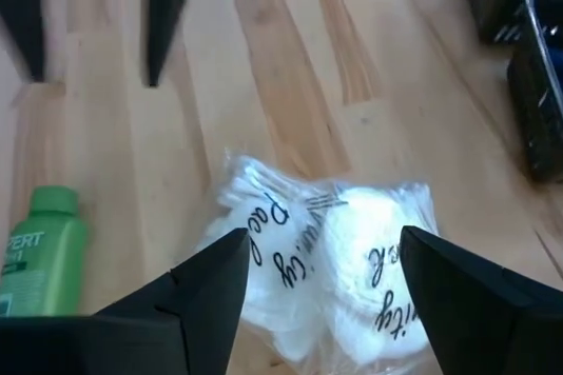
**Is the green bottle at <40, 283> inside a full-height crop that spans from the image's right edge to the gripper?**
no

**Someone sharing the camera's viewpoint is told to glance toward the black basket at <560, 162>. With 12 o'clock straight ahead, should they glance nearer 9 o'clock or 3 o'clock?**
3 o'clock

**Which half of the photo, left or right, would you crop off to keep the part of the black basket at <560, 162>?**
left

